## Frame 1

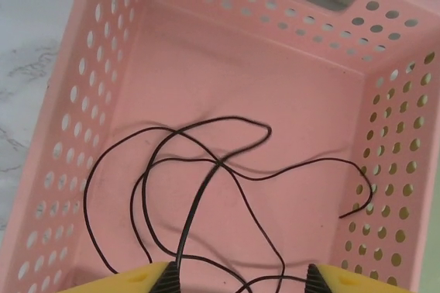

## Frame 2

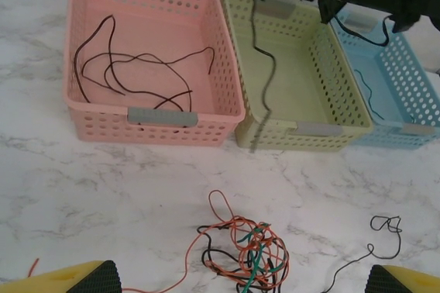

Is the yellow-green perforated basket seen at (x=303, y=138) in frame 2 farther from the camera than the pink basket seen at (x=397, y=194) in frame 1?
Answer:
Yes.
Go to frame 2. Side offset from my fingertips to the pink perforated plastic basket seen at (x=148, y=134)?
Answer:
Left: 0.124 metres.
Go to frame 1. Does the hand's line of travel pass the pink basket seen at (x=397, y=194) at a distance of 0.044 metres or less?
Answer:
No.
